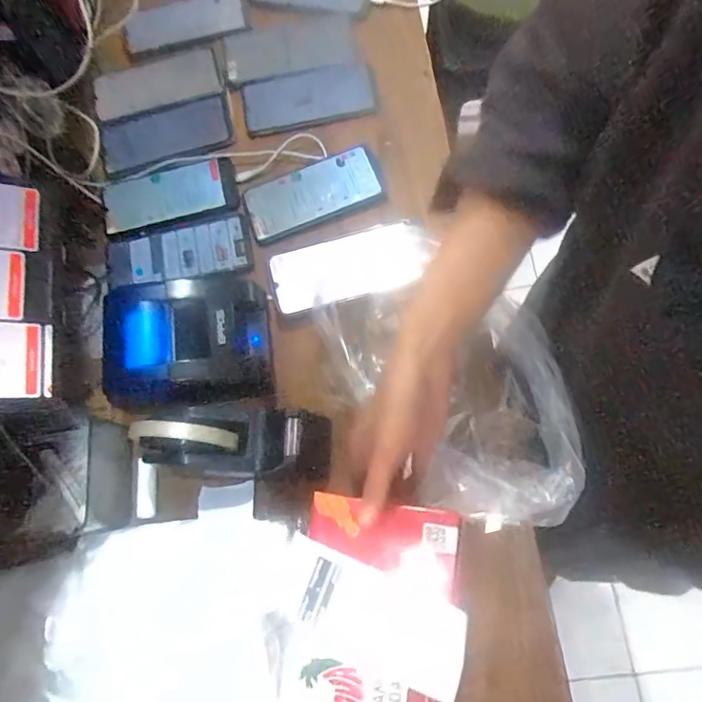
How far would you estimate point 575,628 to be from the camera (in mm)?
1182

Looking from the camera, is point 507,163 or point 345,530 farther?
point 345,530

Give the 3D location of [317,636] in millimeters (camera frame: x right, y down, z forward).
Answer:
(-23, 197, 367)

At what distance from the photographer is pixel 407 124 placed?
2.620ft

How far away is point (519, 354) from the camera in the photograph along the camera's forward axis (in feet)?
1.427

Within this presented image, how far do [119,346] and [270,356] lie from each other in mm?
143

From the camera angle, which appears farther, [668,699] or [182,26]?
[668,699]

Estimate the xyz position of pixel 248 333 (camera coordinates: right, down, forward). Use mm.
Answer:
(-103, -18, 536)

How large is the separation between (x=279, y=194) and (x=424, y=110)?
0.307 m

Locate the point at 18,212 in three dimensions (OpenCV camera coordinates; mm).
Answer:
(-341, -142, 546)

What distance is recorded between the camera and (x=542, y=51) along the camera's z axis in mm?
322

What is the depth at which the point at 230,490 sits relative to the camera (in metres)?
0.533

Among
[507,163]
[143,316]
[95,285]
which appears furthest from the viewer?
[95,285]

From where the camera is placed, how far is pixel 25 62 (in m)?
0.668

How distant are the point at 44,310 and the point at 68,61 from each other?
0.373 metres

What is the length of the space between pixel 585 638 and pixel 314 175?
1140 millimetres

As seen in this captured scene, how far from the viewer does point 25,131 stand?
2.066ft

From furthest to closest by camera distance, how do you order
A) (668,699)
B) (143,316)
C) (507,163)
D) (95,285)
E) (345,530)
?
(668,699)
(95,285)
(143,316)
(345,530)
(507,163)

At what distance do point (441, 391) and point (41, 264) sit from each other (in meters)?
0.442

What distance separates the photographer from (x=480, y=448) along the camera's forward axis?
0.512m

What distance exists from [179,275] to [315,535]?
1.094 feet

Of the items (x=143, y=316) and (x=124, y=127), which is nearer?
(x=143, y=316)

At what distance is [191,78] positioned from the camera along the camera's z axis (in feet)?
2.311
